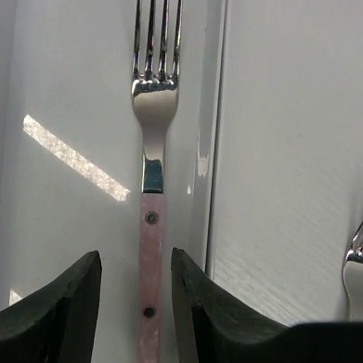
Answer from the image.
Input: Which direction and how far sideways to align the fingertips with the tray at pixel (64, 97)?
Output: 3.6 cm left.
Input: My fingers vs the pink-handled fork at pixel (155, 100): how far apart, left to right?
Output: 0.9 cm right.
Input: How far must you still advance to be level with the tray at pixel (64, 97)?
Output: 8.0 cm.
